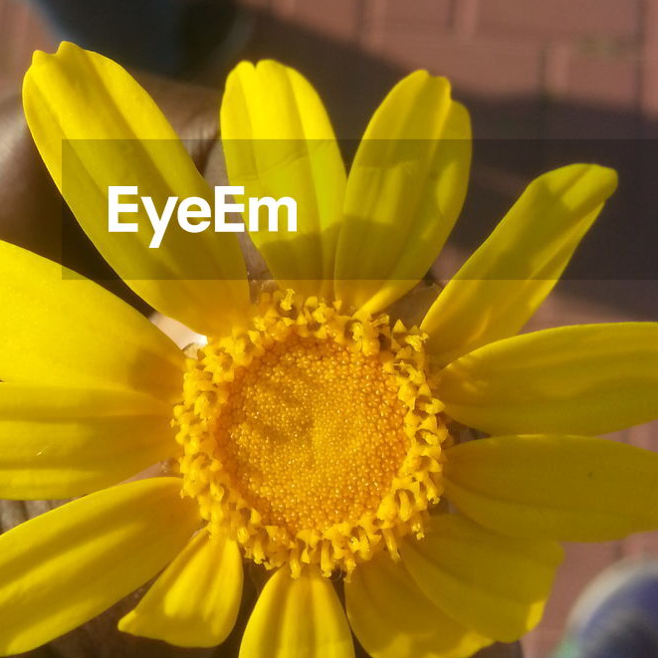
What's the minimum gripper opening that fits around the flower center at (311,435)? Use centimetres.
1.9 cm.

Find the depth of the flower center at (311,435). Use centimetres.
10.8 cm.

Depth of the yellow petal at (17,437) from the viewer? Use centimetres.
10.4 cm.

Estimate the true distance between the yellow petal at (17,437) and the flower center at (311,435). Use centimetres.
2.1 cm.

